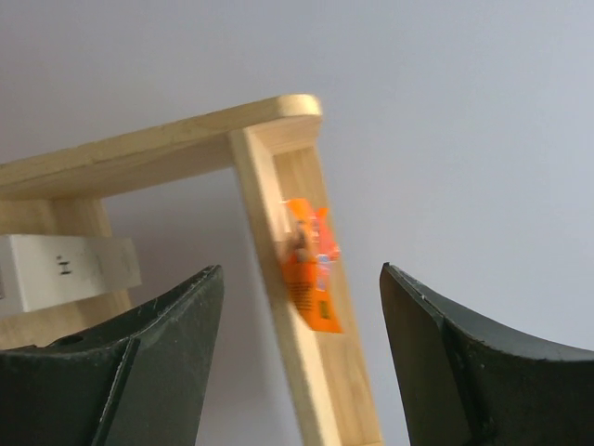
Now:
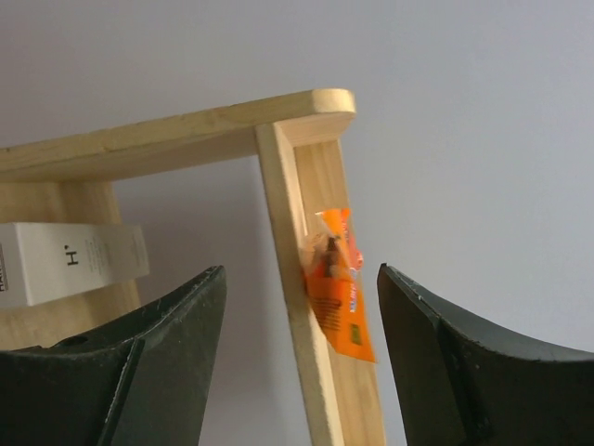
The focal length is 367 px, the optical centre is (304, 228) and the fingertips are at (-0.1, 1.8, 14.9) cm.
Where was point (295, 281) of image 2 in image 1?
[274, 272]
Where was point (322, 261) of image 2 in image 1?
[294, 249]
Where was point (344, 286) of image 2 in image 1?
[312, 268]
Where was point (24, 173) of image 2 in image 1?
[17, 188]
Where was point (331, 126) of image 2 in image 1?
[302, 131]
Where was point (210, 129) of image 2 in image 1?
[187, 137]
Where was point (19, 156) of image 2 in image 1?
[12, 171]
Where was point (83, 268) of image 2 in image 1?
[76, 278]
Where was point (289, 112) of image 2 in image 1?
[257, 118]
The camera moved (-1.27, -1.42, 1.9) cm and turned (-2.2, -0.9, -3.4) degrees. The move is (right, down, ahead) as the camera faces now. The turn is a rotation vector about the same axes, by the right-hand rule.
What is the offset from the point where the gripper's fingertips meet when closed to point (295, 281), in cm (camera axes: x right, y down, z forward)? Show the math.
Same point in image 1: (274, 272)
Lens distortion: small
Corrected for the turn = (274, 272) rotated by (2.2, 0.9, 3.4) degrees = (278, 256)
Shift in y = 256 − 281 = -25 px
Pixels from centre = 256 − 228 = 28 px
Depth = (focal length × move down − pixels from centre × move ahead) / shift = (367 × (-1.42) − 28 × 1.9) / (-25) = (-521.14 − 53.2) / (-25) = -574.34 / (-25) = 23.0 cm
Right of the camera = (x − centre x) × depth / focal length = (295 − 304) × 23.0 / 367 = -0.6 cm
Down from the camera = (y − centre y) × depth / focal length = (281 − 228) × 23.0 / 367 = 3.3 cm
Offset = (right, down, depth) − fingertips = (-0.6, 3.3, 23.0) − (-0.1, 1.8, 14.9) = (-0.5, 1.5, 8.1) cm
Between the fingers? no
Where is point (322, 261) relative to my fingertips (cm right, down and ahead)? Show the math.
Same point in image 1: (294, 249)
Lens distortion: small
Corrected for the turn = (294, 249) rotated by (2.2, 0.9, 3.4) degrees = (299, 234)
Shift in y = 234 − 261 = -27 px
Pixels from centre = 234 − 228 = 6 px
Depth = (focal length × move down − pixels from centre × move ahead) / shift = (367 × (-1.42) − 6 × 1.9) / (-27) = (-521.14 − 11.4) / (-27) = -532.54 / (-27) = 19.7 cm
Right of the camera = (x − centre x) × depth / focal length = (322 − 304) × 19.7 / 367 = 1.0 cm
Down from the camera = (y − centre y) × depth / focal length = (261 − 228) × 19.7 / 367 = 1.8 cm
Offset = (right, down, depth) − fingertips = (1.0, 1.8, 19.7) − (-0.1, 1.8, 14.9) = (1.1, 0.0, 4.8) cm
Between the fingers? no
